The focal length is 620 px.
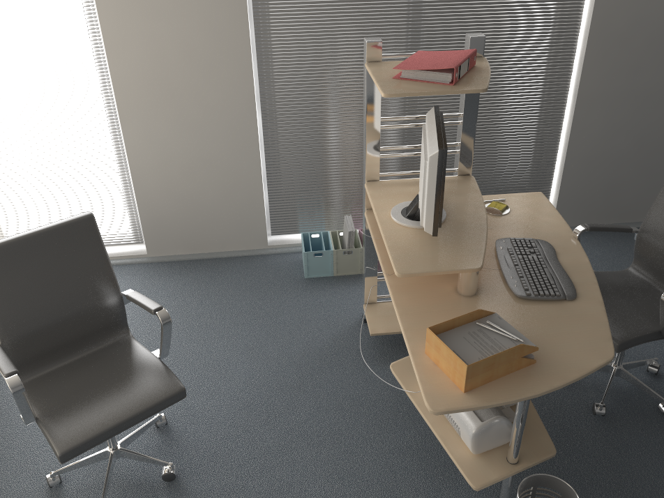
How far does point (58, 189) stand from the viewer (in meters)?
3.90

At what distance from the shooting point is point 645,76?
3.84m

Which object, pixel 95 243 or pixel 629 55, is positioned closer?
pixel 95 243

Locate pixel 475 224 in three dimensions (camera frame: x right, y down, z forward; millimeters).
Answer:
(618, -104, 2661)

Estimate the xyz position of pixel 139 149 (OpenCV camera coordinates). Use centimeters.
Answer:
(-117, -60, 375)

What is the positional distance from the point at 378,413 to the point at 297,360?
55 centimetres

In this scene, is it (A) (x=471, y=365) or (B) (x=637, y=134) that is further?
(B) (x=637, y=134)

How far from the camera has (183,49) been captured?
3475mm

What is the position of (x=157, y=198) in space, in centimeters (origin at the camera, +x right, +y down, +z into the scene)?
(-111, -32, 392)

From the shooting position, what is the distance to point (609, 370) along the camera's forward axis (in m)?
3.03

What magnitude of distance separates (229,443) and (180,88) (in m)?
2.01

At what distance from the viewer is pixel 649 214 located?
2893mm

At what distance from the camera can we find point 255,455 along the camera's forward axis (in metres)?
2.74

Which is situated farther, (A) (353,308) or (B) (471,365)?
(A) (353,308)

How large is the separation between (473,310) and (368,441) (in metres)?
0.83

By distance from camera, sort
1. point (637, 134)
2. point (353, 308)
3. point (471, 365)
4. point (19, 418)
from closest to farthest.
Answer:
1. point (471, 365)
2. point (19, 418)
3. point (353, 308)
4. point (637, 134)

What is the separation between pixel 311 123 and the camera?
3.85 m

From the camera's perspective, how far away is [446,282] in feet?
8.44

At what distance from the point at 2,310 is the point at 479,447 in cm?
186

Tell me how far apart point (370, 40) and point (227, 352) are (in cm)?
176

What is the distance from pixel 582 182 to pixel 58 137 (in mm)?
3378

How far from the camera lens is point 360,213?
4212mm

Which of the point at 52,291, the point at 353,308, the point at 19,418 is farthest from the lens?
the point at 353,308
